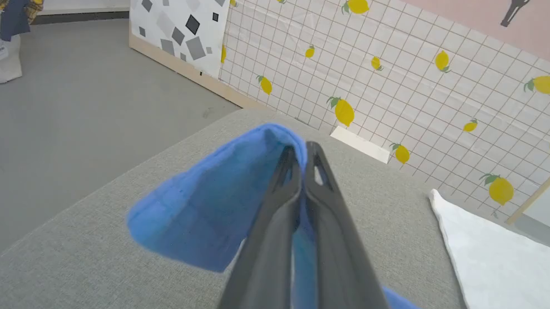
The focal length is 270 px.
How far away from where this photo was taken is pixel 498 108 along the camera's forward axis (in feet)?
2.58

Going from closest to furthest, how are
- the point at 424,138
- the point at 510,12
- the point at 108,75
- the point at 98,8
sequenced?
the point at 510,12 → the point at 424,138 → the point at 108,75 → the point at 98,8

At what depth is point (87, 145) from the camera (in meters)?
0.89

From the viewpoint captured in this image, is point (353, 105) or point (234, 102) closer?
point (353, 105)

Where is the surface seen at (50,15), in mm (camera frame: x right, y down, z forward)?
(-1202, -744, 1433)

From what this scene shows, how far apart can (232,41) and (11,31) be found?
0.77 meters

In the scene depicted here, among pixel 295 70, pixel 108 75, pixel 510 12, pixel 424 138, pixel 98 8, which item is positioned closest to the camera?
pixel 510 12

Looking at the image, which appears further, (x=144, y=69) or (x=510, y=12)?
(x=144, y=69)

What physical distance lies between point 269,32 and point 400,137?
2.082ft

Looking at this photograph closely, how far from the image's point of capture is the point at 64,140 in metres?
0.89

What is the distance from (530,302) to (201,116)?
1098mm

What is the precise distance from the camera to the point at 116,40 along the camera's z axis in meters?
1.53

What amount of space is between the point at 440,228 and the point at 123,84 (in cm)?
128.2

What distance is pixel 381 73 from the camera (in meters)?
0.90

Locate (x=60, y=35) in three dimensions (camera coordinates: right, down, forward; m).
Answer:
(-1.125, -0.620, 1.416)

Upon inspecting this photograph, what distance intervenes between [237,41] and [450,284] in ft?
3.51

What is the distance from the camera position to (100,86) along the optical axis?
115.8 centimetres

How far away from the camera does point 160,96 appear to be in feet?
3.94

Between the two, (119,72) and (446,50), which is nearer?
(446,50)

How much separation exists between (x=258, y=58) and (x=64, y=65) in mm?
871

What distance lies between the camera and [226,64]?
1.20 m

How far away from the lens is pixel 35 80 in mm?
1078

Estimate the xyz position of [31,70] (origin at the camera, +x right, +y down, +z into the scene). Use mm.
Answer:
(-998, -342, 1121)
